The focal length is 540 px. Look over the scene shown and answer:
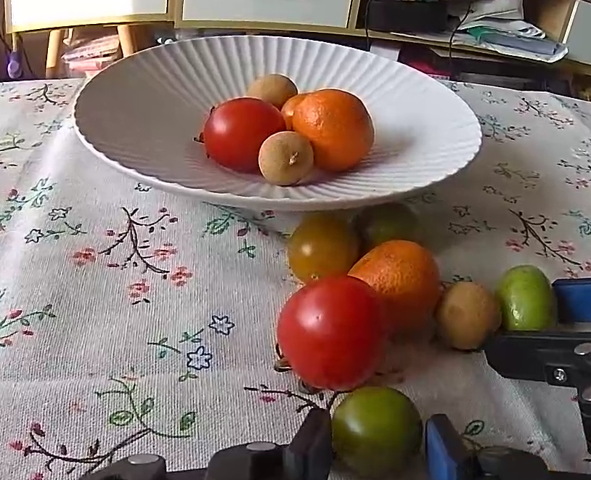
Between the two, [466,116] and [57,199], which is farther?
[466,116]

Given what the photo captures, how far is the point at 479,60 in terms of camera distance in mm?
1206

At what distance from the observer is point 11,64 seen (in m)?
1.005

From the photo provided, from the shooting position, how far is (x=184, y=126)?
0.961 ft

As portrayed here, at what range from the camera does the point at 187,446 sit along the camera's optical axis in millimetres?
155

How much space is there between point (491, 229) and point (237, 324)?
0.456 feet

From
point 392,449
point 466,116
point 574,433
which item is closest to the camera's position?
point 392,449

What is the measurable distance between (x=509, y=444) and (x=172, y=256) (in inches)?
5.96

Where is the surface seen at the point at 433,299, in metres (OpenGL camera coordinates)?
(0.049, -0.021, -0.187)

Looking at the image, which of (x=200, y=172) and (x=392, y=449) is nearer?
(x=392, y=449)

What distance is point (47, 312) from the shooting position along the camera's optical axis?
193 millimetres

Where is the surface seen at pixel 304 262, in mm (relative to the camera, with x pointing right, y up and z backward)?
(3, -9, -211)

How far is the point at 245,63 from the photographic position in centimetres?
34.0

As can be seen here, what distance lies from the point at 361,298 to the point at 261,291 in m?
0.058

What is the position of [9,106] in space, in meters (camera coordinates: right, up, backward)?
(-0.208, 0.100, -0.345)

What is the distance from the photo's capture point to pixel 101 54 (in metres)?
1.136

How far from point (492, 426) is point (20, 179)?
0.842 ft

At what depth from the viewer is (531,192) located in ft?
0.999

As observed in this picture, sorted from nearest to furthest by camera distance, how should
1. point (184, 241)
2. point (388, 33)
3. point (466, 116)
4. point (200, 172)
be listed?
point (184, 241), point (200, 172), point (466, 116), point (388, 33)

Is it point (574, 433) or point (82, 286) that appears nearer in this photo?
point (574, 433)

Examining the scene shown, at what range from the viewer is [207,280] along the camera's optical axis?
8.42 inches

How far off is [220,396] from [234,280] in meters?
0.056

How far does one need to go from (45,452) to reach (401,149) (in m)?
0.217
